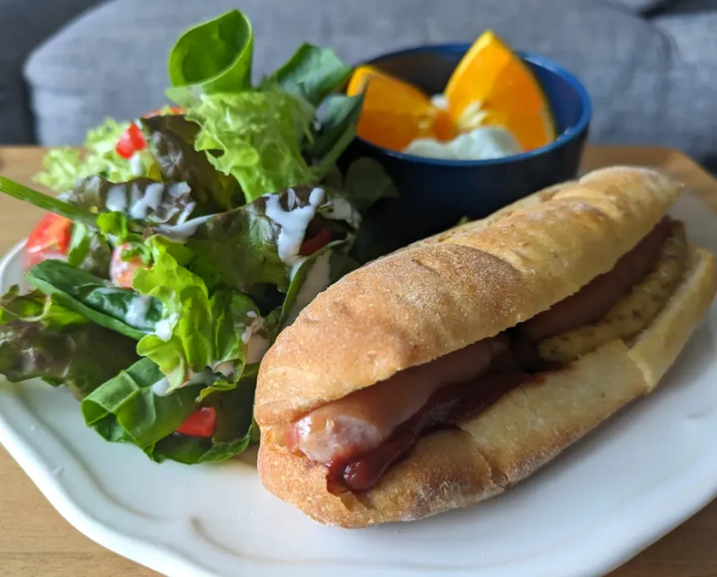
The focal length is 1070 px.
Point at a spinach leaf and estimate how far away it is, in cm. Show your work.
Position in the image: (97, 299)
Opposite edges: (31, 269), (155, 324)
Span in pixels = sqrt((155 - 31)^2 + (324 - 269)^2) = 136 px
Actual span ≈ 5.1 cm
Distance from the camera = focal length * actual span / span in pixels = 1070 * 5.1 / 136 = 40.1 cm
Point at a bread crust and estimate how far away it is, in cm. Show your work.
Position in the image: (504, 426)
Opposite edges: (317, 519), (713, 295)
Span in pixels = sqrt((713 - 317)^2 + (519 - 295)^2) = 455 px
Actual span ≈ 15.4 cm
Distance from the camera = focal length * actual span / span in pixels = 1070 * 15.4 / 455 = 36.2 cm
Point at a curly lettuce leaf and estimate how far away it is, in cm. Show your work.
Position in the image: (191, 318)
Opposite edges: (151, 238), (234, 380)
Span in pixels = sqrt((234 - 151)^2 + (380 - 238)^2) = 164 px
Actual span ≈ 5.9 cm
Distance from the camera = focal length * actual span / span in pixels = 1070 * 5.9 / 164 = 38.5 cm
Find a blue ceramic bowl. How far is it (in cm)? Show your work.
Position in the image: (470, 179)
Opposite edges: (370, 214), (589, 98)
Span in pixels = sqrt((589 - 370)^2 + (214 - 98)^2) = 248 px
Actual span ≈ 10.3 cm
Distance from the camera = focal length * actual span / span in pixels = 1070 * 10.3 / 248 = 44.4 cm
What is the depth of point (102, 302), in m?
0.403
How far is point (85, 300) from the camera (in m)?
0.406
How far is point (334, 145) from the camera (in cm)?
44.5
